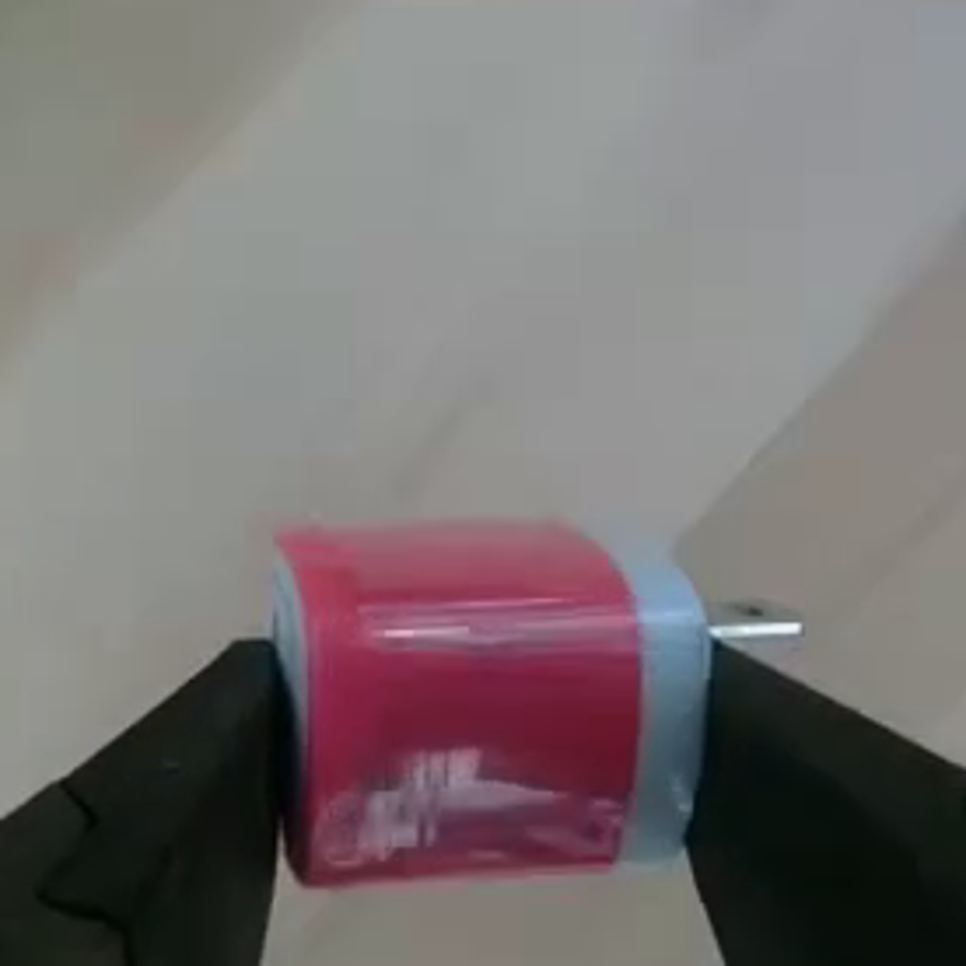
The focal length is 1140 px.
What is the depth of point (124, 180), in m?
0.17
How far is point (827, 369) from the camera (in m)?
0.17
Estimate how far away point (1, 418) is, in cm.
16.5
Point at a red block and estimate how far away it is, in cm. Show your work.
Position in the image: (477, 701)
Edges: (297, 709), (705, 683)
Size in pixels = √((705 − 297)² + (709 − 683)²) = 409 px
Actual size ≈ 3.4 cm
Distance from the camera = focal length × actual size ÷ size in pixels = 1140 × 3.4 ÷ 409 = 9.5 cm
